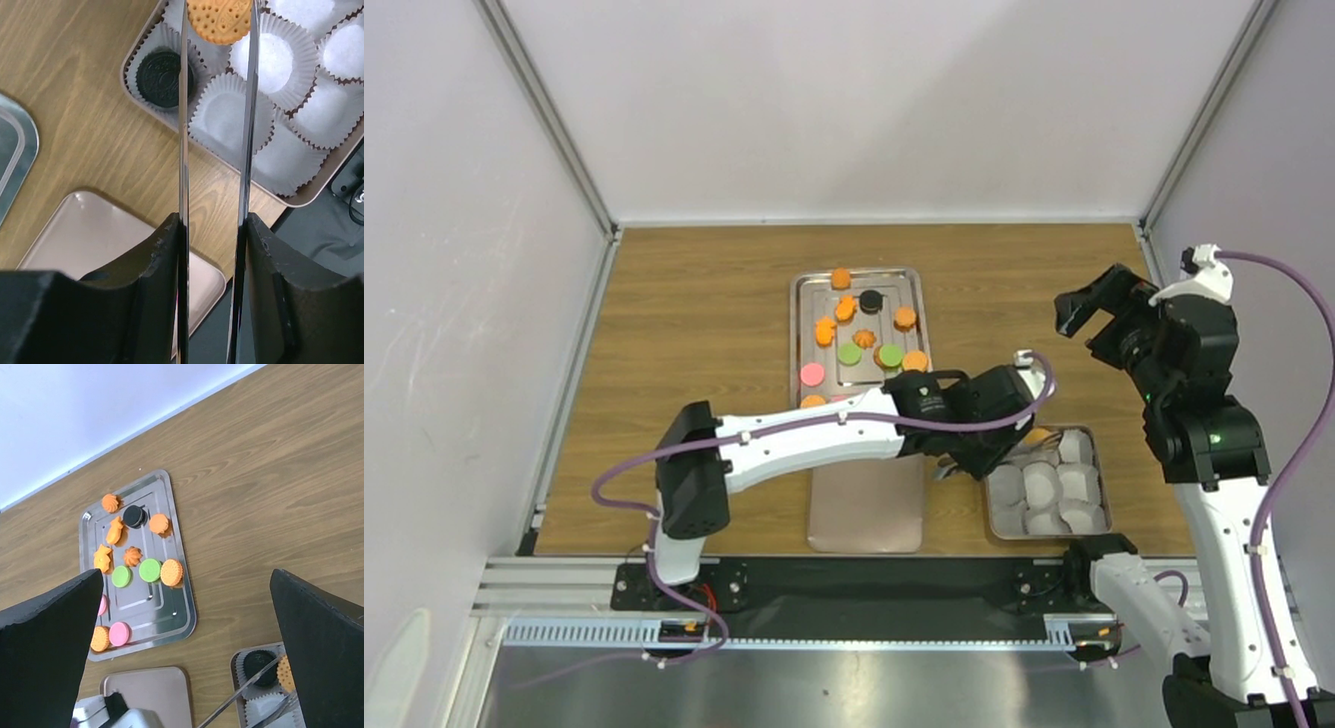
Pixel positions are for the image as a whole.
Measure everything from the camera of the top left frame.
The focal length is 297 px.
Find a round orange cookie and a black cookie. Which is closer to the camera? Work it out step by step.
Round orange cookie: at (219, 19), depth ~ 19.1 cm
Black cookie: at (159, 77), depth ~ 24.8 cm
Depths: 19.1 < 24.8
Closer: round orange cookie
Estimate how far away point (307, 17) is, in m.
0.255
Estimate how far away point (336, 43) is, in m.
0.264
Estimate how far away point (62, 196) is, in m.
0.282
